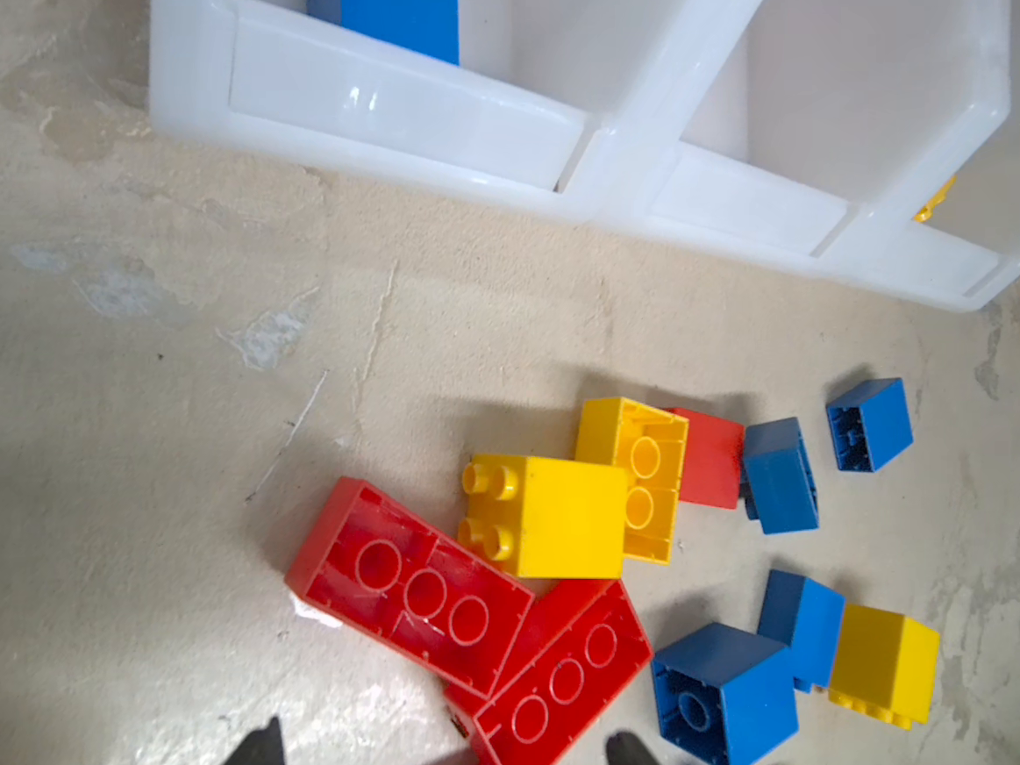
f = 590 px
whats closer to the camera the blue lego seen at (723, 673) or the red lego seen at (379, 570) Pretty sure it's the red lego.
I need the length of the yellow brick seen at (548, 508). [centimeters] That's around 4.9 centimeters.
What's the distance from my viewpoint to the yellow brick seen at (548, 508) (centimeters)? Close to 17.1 centimeters.
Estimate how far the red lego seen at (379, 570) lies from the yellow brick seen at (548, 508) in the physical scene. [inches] I get 2.0 inches.
